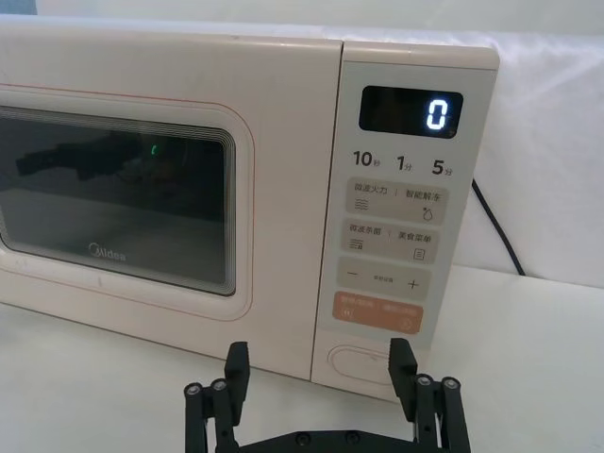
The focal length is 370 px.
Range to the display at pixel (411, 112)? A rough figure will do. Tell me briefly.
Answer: In this image, the depth of the display at pixel (411, 112) is roughly 20 cm.
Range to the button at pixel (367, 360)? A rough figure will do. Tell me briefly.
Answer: In this image, the depth of the button at pixel (367, 360) is roughly 26 cm.
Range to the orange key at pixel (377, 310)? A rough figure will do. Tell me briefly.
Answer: In this image, the depth of the orange key at pixel (377, 310) is roughly 25 cm.
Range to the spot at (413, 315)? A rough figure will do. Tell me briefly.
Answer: In this image, the depth of the spot at (413, 315) is roughly 24 cm.
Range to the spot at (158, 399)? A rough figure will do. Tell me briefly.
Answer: In this image, the depth of the spot at (158, 399) is roughly 28 cm.
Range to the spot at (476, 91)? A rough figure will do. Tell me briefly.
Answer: In this image, the depth of the spot at (476, 91) is roughly 19 cm.
